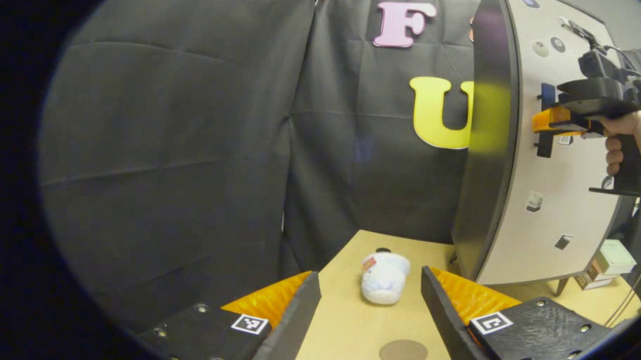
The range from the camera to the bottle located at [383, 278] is 0.499 m.
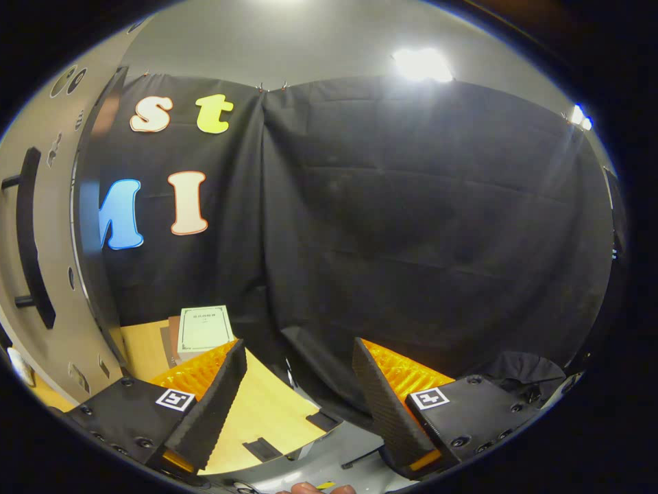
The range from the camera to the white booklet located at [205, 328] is 0.521 m.
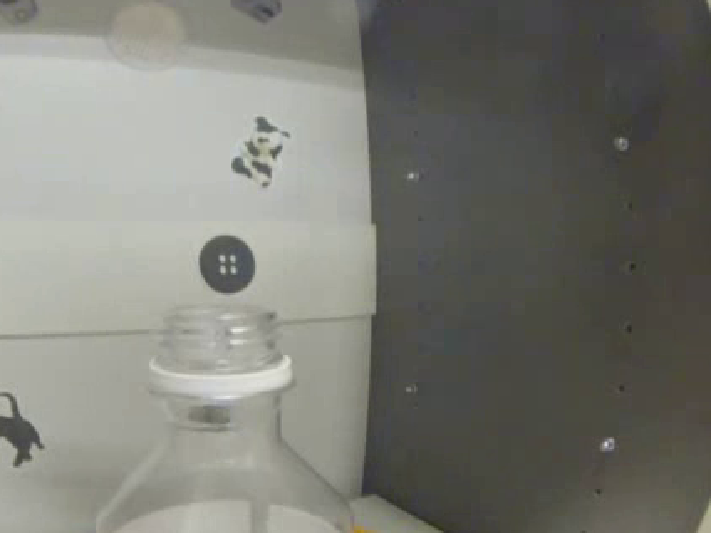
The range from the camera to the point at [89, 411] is 0.298 m.
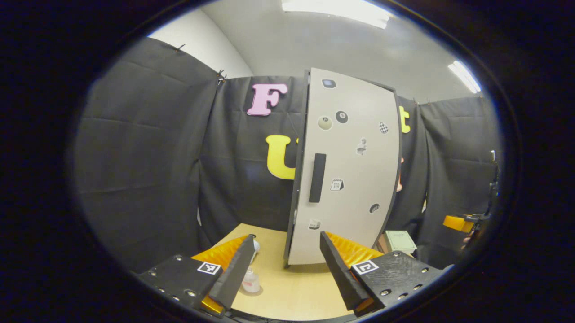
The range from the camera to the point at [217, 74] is 0.990 m.
